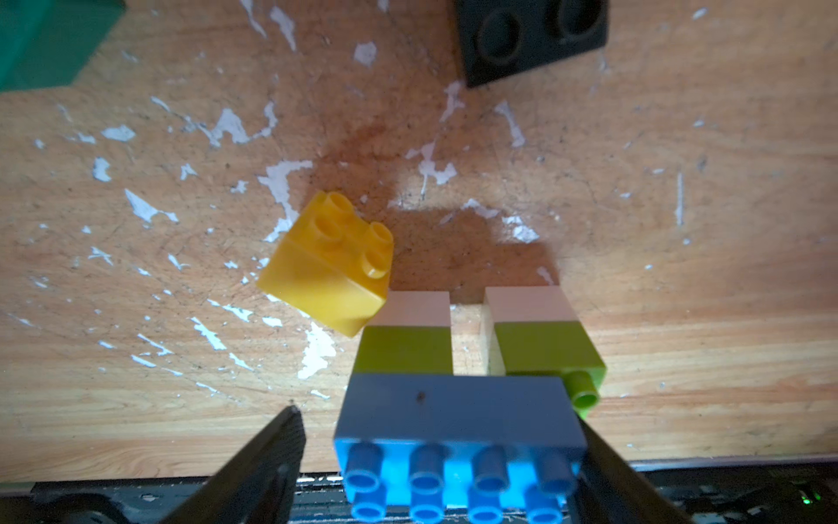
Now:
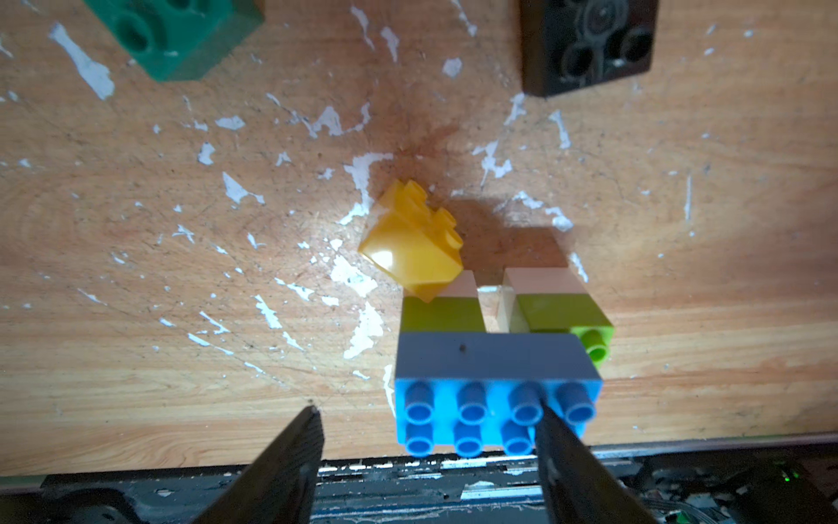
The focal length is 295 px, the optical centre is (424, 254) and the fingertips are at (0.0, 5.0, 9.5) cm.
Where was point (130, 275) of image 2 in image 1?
[57, 299]
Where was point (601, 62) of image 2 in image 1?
[536, 36]
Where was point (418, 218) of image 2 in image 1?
[323, 244]
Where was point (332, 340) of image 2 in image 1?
[282, 361]
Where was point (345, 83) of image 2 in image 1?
[239, 80]
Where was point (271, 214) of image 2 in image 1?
[188, 232]
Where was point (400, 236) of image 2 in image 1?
[299, 268]
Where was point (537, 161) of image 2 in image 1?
[486, 163]
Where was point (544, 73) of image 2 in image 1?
[464, 53]
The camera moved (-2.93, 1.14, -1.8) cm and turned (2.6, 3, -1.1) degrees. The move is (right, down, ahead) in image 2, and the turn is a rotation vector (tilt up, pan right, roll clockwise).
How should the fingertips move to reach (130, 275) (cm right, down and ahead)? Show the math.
In image 1: (57, 299)
Lens distortion: small
Without the rotation = (57, 299) rotated by (-2.6, -3, 1.1) degrees = (11, 309)
Parallax in x = 11 - 130 = -119 px
Pixels from centre = 11 - 424 = -413 px
Depth = (focal length * move right - pixels from centre * move ahead) / parallax = (295 * (-2.93) - (-413) * (-1.8)) / (-119) = (-864.35 - 743.4) / (-119) = -1607.75 / (-119) = 13.5 cm
Right of the camera = (x - centre x) * depth / focal length = (130 - 424) * 13.5 / 295 = -13.5 cm
Down from the camera = (y - centre y) * depth / focal length = (275 - 254) * 13.5 / 295 = 1.0 cm
Offset = (right, down, depth) - fingertips = (-13.5, 1.0, 13.5) - (0.0, 5.0, 9.5) = (-13.5, -4.0, 4.0) cm
Would the fingertips close on that exact spot? no
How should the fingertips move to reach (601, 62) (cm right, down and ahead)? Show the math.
In image 1: (536, 36)
Lens distortion: small
Without the rotation = (536, 36) rotated by (-2.6, -3, 1.1) degrees = (519, 62)
Parallax in x = 519 - 601 = -82 px
Pixels from centre = 519 - 424 = 95 px
Depth = (focal length * move right - pixels from centre * move ahead) / parallax = (295 * (-2.93) - 95 * (-1.8)) / (-82) = (-864.35 - (-171)) / (-82) = -693.35 / (-82) = 8.5 cm
Right of the camera ≈ 5.1 cm
Down from the camera ≈ -5.2 cm
Offset = (right, down, depth) - fingertips = (5.1, -5.2, 8.5) - (0.0, 5.0, 9.5) = (5.1, -10.2, -1.0) cm
Would the fingertips close on that exact spot? no
